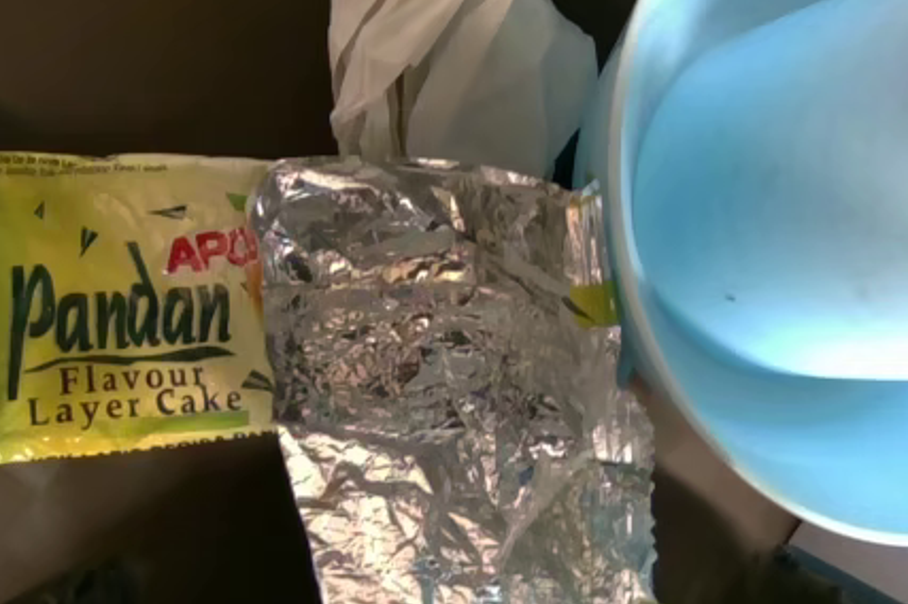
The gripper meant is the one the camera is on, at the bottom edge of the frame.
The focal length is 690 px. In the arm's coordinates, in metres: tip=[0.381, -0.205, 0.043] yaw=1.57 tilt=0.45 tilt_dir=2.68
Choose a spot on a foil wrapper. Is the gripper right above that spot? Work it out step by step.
Foil wrapper: pixel (464, 428)
Where the gripper would land: (423, 569)
Gap right in the image ~ 0.007 m
Gap up in the image ~ 0.020 m
Image right, in the arm's axes = (cos(yaw), sin(yaw)) = (cos(1.57), sin(1.57)) = (0.001, 1.000)
Image up, in the arm's axes = (-sin(yaw), cos(yaw)) = (-1.000, 0.001)
Move = gap right * image right + gap up * image up = 0.007 * (0.001, 1.000) + 0.020 * (-1.000, 0.001) = (-0.020, 0.007) m
Target = tip + move = (0.381, -0.205) + (-0.020, 0.007) = (0.361, -0.198) m
Distance to move = sqrt((-0.020)**2 + 0.007**2) = 0.021 m
Lined up (within 0.02 m)? 0.021 >= 0.02, so no
